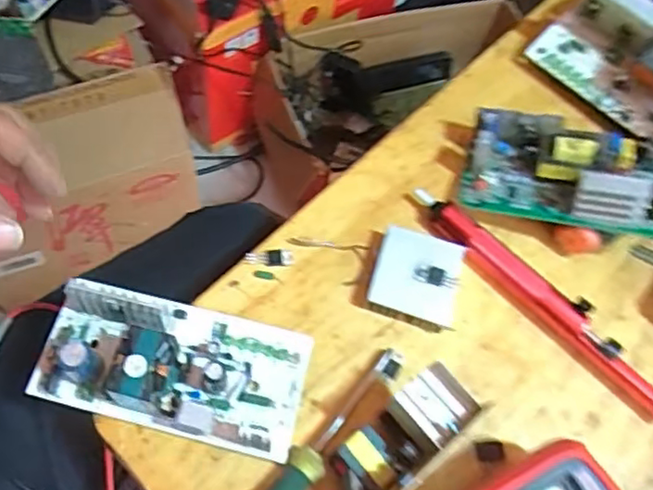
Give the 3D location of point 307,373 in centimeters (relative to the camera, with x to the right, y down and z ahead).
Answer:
(-1.1, 7.4, 36.7)

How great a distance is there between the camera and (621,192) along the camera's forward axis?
0.38 meters

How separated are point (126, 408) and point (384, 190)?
0.699ft

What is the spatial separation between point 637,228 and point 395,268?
14.1cm

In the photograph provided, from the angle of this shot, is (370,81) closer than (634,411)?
No

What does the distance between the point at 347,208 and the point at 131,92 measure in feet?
1.18

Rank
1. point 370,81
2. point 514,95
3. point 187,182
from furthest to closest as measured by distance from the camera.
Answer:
1. point 370,81
2. point 187,182
3. point 514,95

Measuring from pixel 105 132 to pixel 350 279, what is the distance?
1.337ft

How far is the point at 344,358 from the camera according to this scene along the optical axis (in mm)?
375

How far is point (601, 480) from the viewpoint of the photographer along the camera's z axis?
30.9 centimetres

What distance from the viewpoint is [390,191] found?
428 mm

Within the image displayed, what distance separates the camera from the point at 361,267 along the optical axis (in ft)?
1.31

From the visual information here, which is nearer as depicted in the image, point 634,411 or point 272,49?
point 634,411

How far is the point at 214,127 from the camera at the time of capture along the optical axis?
1.04m

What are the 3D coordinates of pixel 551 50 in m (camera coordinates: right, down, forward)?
(0.163, -0.142, 0.472)

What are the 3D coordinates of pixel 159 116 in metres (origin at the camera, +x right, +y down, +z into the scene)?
(-0.188, -0.145, 0.691)

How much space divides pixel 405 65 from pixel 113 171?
0.55 m

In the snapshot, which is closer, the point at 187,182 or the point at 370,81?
the point at 187,182

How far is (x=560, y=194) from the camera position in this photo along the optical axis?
408 millimetres

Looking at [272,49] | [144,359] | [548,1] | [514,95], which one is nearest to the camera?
[144,359]

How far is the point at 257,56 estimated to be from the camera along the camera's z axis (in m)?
0.93

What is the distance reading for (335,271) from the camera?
397mm

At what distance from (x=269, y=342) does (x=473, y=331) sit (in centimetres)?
12.4
